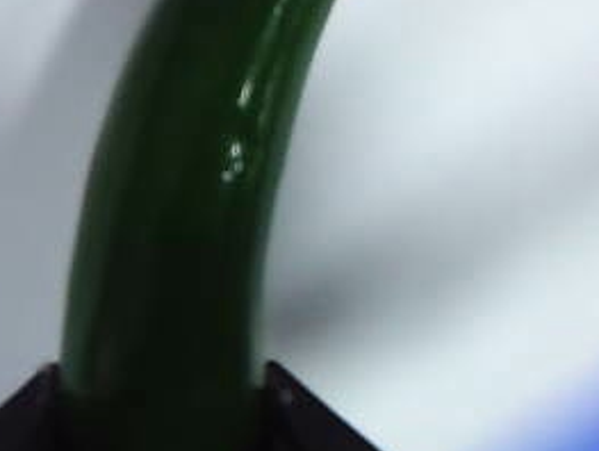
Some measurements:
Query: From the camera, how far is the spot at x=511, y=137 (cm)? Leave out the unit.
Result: 16.6
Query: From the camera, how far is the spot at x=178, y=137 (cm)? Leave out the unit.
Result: 11.5
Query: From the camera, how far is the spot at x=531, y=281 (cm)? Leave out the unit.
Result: 17.6
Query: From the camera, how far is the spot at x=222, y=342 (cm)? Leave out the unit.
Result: 11.4
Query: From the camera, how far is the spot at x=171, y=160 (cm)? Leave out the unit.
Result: 11.5
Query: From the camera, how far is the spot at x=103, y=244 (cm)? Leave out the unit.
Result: 11.4
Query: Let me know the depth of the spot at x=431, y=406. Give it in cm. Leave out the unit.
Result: 17.8
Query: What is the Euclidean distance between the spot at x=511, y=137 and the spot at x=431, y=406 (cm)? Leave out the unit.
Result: 4.7
